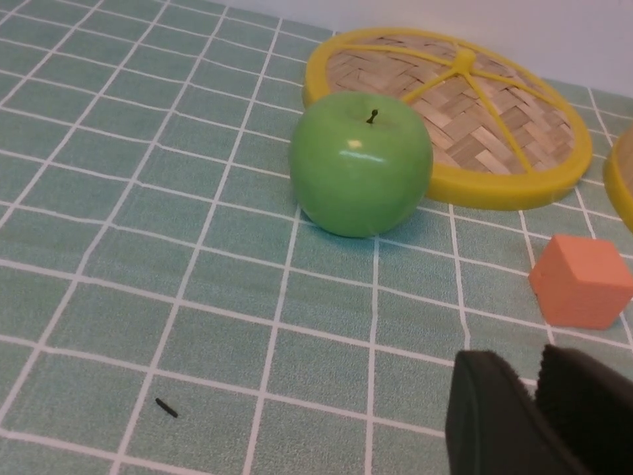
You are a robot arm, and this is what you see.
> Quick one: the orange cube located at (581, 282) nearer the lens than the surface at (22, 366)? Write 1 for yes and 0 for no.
0
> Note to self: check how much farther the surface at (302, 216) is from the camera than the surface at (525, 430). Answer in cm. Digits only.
25.3
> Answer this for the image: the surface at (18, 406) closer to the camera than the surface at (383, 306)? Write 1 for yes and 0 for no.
1
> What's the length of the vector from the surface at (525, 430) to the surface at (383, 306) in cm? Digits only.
21.7
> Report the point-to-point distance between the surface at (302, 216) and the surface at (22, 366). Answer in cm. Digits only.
16.7
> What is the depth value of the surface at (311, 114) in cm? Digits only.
31.2
